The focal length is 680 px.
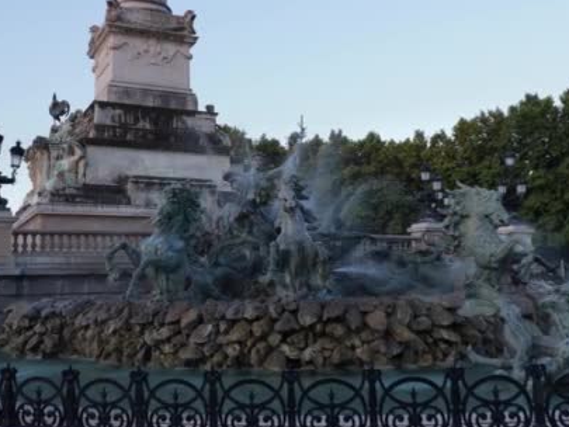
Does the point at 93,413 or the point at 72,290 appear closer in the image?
the point at 93,413

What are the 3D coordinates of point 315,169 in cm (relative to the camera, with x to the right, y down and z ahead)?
(100, -144, 2234)

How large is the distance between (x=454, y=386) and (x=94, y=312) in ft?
26.8

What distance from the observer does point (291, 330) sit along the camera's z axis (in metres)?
9.93

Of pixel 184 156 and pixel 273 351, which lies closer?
pixel 273 351

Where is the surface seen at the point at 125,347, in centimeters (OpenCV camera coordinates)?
(-254, 215, 1087)

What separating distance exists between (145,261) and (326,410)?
6.89 m

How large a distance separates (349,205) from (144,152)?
25.0 feet

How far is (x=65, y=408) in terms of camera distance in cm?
519

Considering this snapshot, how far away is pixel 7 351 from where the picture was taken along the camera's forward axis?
43.3 ft

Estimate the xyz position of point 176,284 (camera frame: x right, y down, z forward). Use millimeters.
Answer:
(-1864, 1221, 11721)

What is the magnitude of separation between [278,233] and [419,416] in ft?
23.7

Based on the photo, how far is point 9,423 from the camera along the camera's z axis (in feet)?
17.3

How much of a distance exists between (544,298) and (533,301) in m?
2.43

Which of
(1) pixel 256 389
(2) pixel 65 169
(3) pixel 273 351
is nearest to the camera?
(1) pixel 256 389

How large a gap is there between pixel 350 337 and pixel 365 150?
41308mm

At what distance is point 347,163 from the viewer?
50.2 metres

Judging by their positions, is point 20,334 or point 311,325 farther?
point 20,334

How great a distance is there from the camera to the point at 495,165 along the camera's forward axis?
42.8 meters

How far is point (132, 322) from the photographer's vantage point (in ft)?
35.6

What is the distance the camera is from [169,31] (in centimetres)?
2374

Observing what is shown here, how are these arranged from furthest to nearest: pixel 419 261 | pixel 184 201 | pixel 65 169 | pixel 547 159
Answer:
pixel 547 159
pixel 65 169
pixel 419 261
pixel 184 201

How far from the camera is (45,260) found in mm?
15932
